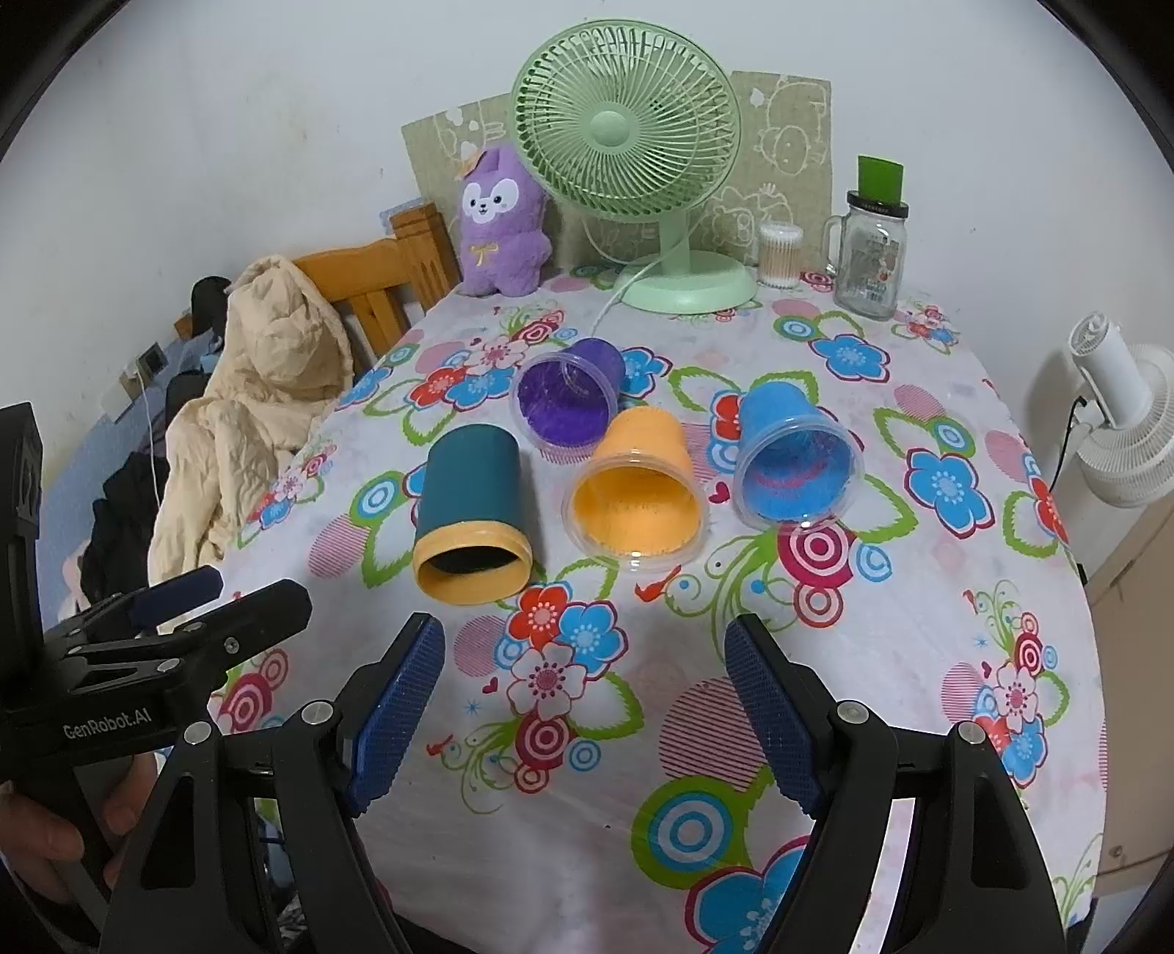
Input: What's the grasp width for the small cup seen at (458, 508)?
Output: 0.059 m
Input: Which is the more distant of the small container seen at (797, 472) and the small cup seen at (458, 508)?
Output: The small container
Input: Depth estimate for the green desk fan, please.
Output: 0.273 m
